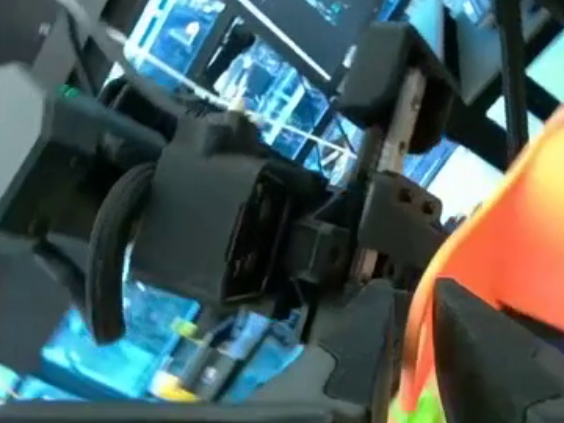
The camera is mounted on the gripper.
How far is pixel (166, 326) from me, looking through this camera?
a) 1.43 m
b) 0.88 m
c) 3.72 m
d) 2.30 m
c
At what distance from the camera does pixel (513, 27) appear?
a) 1.02 m
b) 0.50 m
c) 0.25 m
d) 2.07 m
b
distance from camera to pixel (251, 350)?
a) 3.97 m
b) 14.85 m
c) 2.05 m
d) 7.68 m
c
Compared with pixel (437, 39), is pixel (298, 39) farther from the camera?
a) Yes
b) No
b
From where this photo was taken, how far away is pixel (160, 2)?
a) 3.07 m
b) 6.05 m
c) 1.56 m
d) 11.89 m
a
Find the depth of pixel (126, 395).
a) 3.83 m
b) 6.12 m
a
